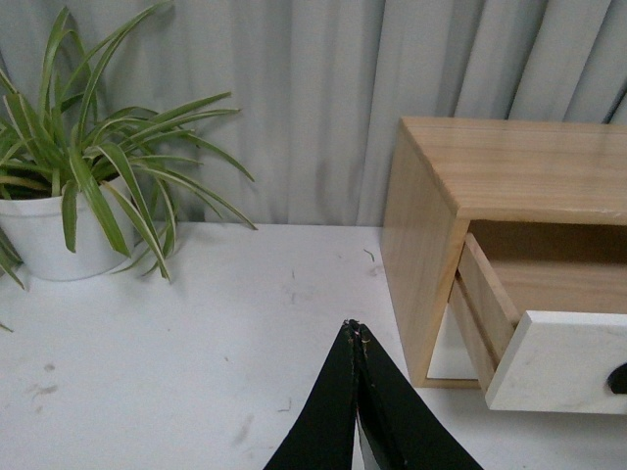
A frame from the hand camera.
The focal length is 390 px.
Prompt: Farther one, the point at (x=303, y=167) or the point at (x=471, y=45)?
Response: The point at (x=303, y=167) is deeper.

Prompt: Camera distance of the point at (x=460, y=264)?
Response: I'd say 31.1 centimeters.

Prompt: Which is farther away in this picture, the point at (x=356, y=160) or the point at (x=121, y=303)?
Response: The point at (x=356, y=160) is further away.

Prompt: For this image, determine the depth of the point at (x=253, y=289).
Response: Estimated at 53.0 centimeters.

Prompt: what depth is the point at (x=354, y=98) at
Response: Approximately 54.7 centimeters.

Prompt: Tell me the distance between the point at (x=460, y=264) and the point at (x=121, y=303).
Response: About 40.8 centimeters, straight-line.

